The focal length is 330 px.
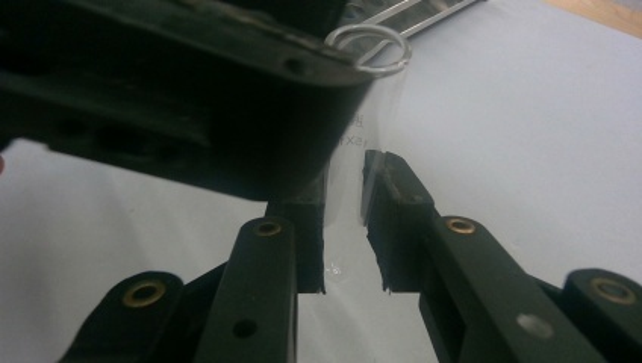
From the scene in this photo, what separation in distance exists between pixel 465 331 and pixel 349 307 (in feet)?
0.313

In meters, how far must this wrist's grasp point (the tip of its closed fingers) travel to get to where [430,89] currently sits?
0.164

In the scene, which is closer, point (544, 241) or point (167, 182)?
point (544, 241)

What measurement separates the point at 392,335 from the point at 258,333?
0.371 ft

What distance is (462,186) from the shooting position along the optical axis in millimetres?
190

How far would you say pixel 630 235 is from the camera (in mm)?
172

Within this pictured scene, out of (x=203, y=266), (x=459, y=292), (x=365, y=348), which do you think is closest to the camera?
(x=459, y=292)

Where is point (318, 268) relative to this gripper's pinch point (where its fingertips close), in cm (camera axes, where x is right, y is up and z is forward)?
(-0.9, -1.5, -3.0)

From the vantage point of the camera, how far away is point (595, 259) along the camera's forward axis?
0.164 m

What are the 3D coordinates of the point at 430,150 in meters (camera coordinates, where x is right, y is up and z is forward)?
(0.069, 0.019, 0.206)

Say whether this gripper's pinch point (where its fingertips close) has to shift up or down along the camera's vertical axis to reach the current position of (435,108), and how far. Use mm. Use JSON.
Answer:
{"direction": "up", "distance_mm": 58}

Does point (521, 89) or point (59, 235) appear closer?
point (59, 235)

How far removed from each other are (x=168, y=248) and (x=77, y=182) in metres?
0.078

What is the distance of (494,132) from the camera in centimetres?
21.5

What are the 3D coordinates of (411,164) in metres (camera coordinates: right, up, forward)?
(0.055, 0.010, 0.200)

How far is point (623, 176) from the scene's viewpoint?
19.4 centimetres

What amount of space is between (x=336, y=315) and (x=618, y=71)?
0.927 ft

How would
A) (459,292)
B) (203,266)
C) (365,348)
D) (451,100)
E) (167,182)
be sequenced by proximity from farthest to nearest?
(451,100) > (167,182) > (203,266) > (365,348) > (459,292)

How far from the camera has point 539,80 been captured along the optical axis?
0.804 feet

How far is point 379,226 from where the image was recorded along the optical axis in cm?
9.0

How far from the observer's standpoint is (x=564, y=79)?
0.246 m

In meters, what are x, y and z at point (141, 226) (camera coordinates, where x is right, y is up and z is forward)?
(-0.096, -0.024, 0.176)

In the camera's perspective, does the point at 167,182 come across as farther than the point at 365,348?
Yes

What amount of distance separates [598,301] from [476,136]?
0.173 m

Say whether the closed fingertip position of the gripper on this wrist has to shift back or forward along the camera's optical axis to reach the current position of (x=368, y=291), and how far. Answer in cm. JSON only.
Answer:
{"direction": "forward", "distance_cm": 4.3}

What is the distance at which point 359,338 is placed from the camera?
14.4 cm

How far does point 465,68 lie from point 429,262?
22.4 centimetres
